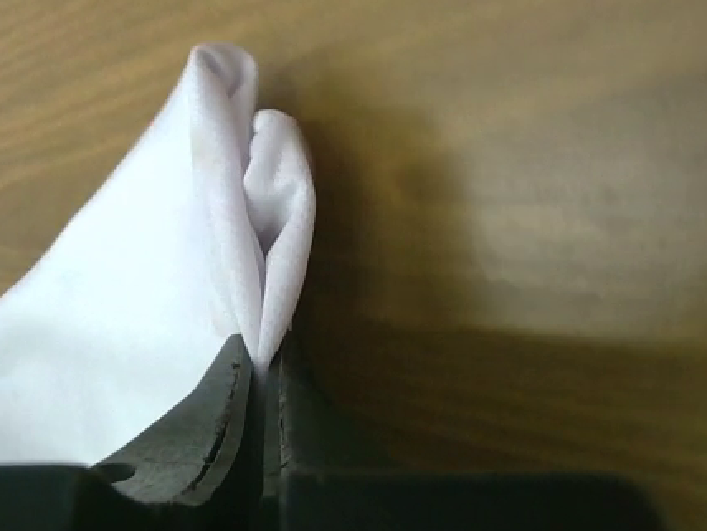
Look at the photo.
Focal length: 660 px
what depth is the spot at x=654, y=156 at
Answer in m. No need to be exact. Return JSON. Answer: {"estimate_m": 0.12}
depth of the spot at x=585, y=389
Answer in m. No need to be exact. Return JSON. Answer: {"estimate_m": 0.13}
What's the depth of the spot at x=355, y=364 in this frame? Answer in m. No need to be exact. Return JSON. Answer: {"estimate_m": 0.16}
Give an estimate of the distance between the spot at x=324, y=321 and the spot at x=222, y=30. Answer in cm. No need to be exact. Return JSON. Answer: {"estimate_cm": 9}
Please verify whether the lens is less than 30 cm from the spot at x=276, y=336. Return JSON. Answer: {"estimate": true}
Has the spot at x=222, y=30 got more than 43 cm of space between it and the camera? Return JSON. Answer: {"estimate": false}
